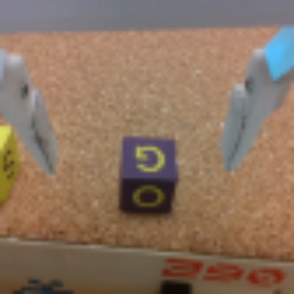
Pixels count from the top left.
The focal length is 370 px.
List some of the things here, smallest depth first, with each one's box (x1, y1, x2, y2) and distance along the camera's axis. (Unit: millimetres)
- purple letter cube: [119, 136, 178, 214]; 222 mm
- yellow cube: [0, 126, 21, 203]; 231 mm

